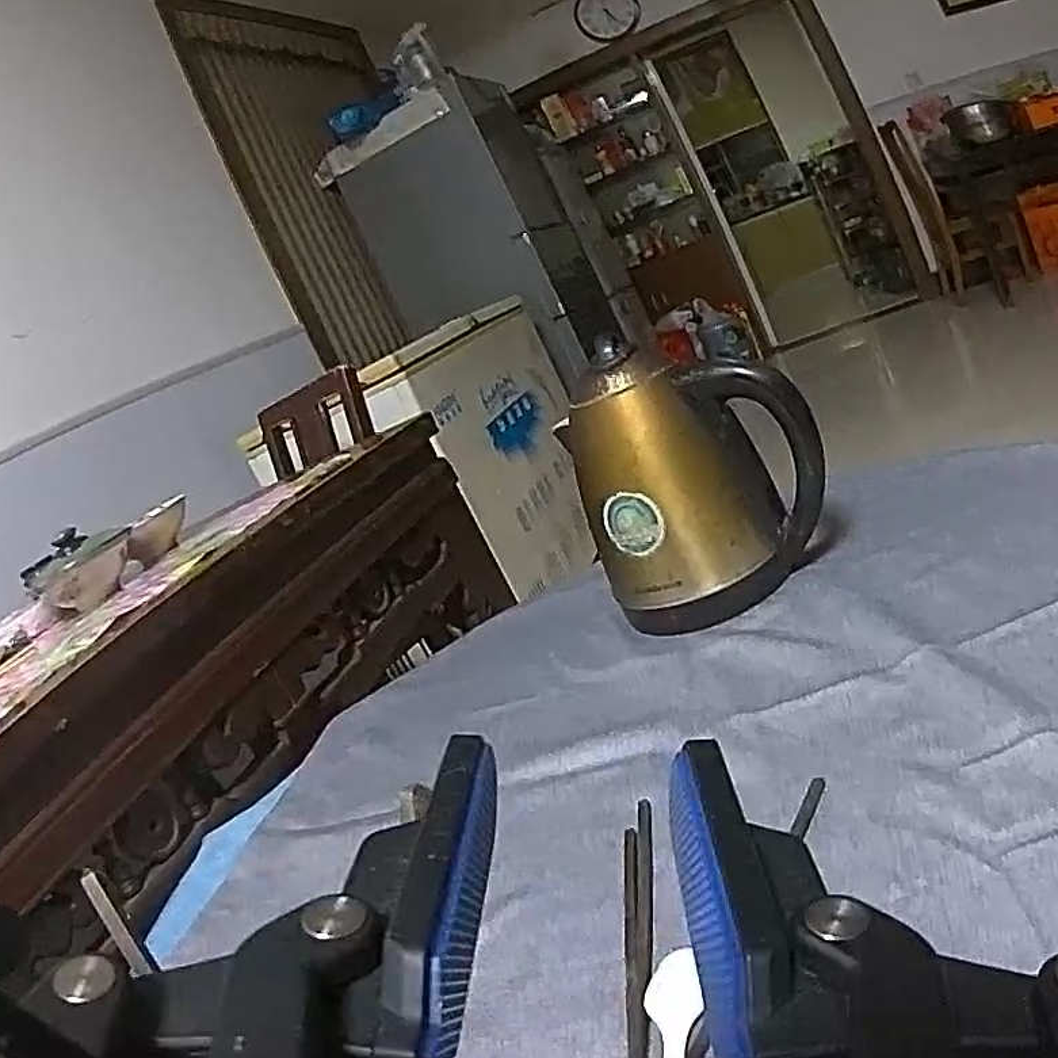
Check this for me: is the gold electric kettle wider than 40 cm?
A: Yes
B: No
B: No
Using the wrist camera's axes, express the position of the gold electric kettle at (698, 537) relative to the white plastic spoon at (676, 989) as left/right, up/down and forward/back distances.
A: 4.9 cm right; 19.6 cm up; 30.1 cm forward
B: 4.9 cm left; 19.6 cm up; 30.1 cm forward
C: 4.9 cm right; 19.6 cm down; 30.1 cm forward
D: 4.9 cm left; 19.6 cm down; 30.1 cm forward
A: 4.9 cm right; 19.6 cm up; 30.1 cm forward
